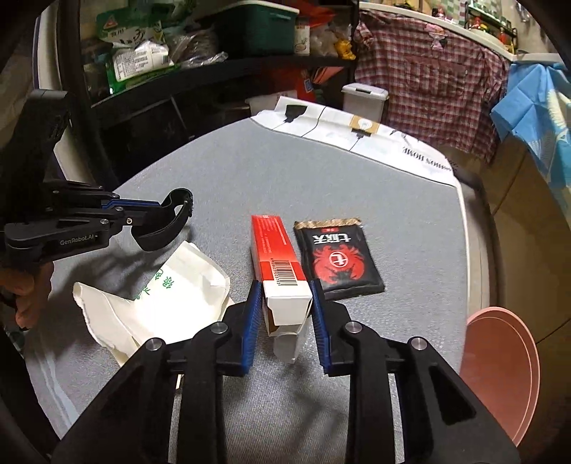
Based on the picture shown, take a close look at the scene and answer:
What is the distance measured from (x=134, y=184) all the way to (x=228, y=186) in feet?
0.493

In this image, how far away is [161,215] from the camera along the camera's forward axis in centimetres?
17.7

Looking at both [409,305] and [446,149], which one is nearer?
[409,305]

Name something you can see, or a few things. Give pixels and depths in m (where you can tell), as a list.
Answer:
- red carton (272,246): 0.143 m
- red crab (339,261): 0.195 m
- crumpled white paper bag (160,307): 0.157 m
- white lidded bin (364,96): 0.745 m
- pink round plate (500,375)

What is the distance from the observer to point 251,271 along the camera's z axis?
7.64 inches

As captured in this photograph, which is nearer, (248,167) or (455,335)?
(455,335)

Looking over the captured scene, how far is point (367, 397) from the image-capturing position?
0.145 feet

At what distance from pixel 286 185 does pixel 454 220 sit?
0.774ft

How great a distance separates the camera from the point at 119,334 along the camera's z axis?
0.102m

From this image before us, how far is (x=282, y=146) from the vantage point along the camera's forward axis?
0.358 meters

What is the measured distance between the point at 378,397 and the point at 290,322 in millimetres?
63

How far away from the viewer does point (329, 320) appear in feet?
0.272

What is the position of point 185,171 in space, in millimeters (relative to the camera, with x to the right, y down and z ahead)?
(-149, -93, 294)

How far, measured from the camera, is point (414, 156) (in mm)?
345

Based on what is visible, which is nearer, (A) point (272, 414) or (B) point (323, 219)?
(A) point (272, 414)

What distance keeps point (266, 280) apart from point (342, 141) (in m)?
0.354

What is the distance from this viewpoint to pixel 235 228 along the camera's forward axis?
8.98 inches

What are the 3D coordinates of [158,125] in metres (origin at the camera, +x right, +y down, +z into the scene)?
(-0.308, -0.264, 0.420)
